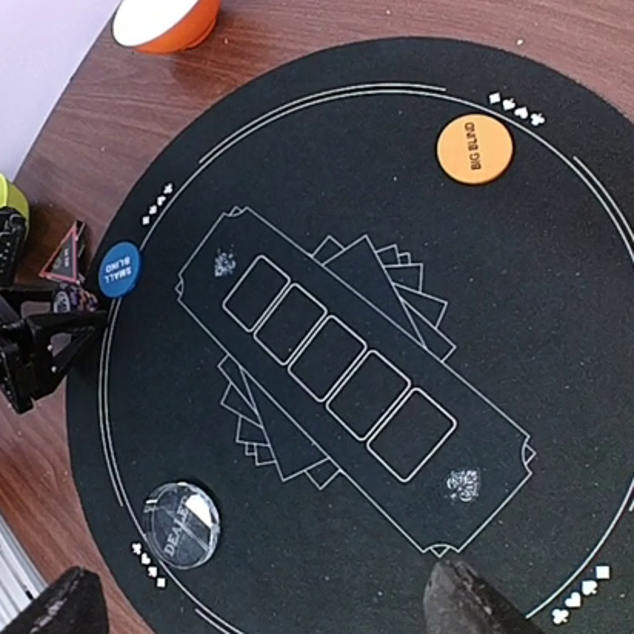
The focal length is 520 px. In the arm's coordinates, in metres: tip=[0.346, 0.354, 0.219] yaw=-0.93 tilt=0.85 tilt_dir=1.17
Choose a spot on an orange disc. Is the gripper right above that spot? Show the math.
Orange disc: at (476, 142)
Spot straight below the gripper: (449, 509)
Offset right in the picture ≈ 0.046 m
Offset up in the picture ≈ 0.214 m
Picture right, in the arm's axes = (cos(yaw), sin(yaw)) = (cos(-0.93), sin(-0.93)) = (0.598, -0.802)
Picture up, in the arm's axes = (-sin(yaw), cos(yaw)) = (0.802, 0.598)
Move = offset right * picture right + offset up * picture up = 0.046 * (0.598, -0.802) + 0.214 * (0.802, 0.598) = (0.199, 0.091) m
Goal = tip + move = (0.346, 0.354) + (0.199, 0.091) = (0.545, 0.445) m
Length of the move = sqrt(0.199^2 + 0.091^2) = 0.219 m
Lined up (within 0.02 m)? 0.219 >= 0.02, so no
